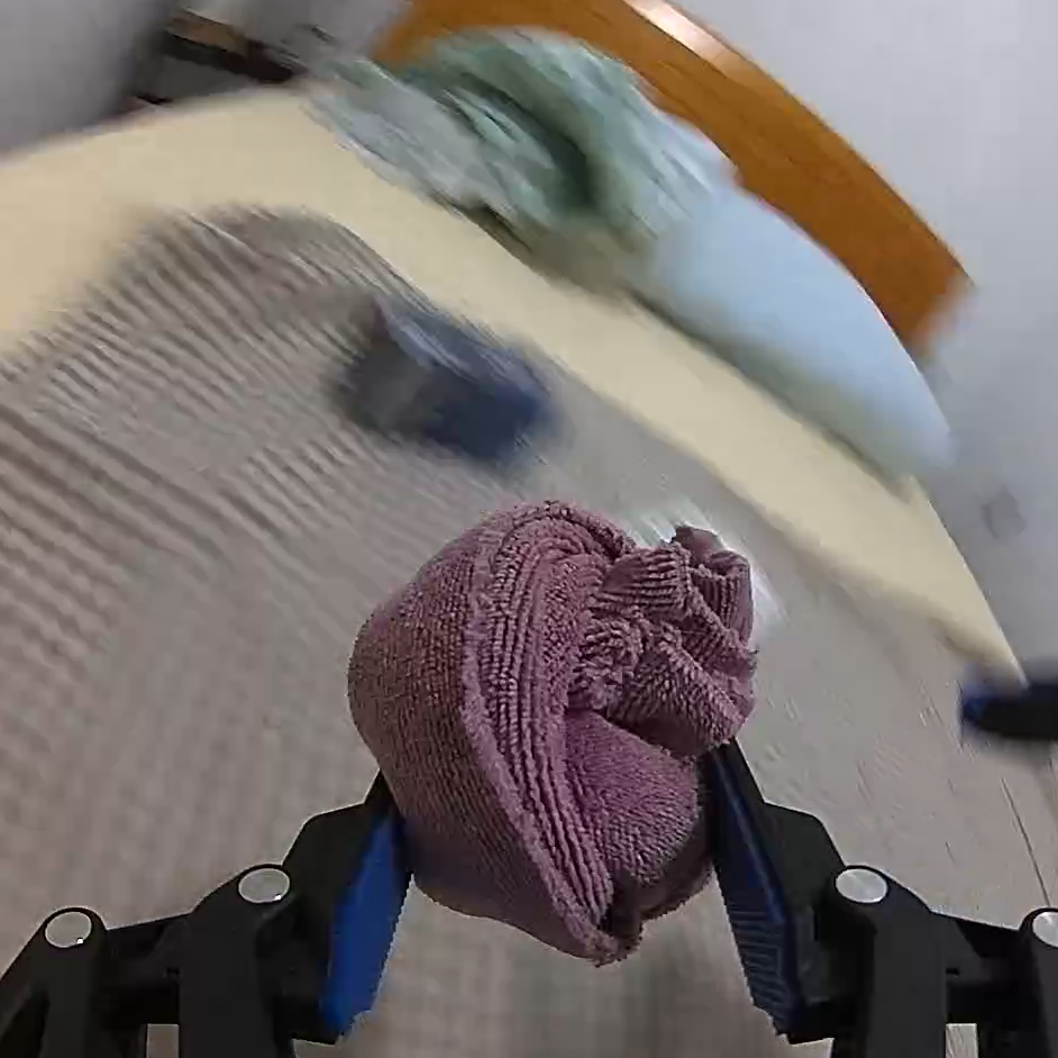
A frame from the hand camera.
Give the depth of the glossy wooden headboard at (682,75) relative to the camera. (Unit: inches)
53.6 in.
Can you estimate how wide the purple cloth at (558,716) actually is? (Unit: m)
0.057 m.
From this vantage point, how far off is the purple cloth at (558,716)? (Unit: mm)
95 mm.
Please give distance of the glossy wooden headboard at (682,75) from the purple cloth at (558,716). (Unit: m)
1.820 m.
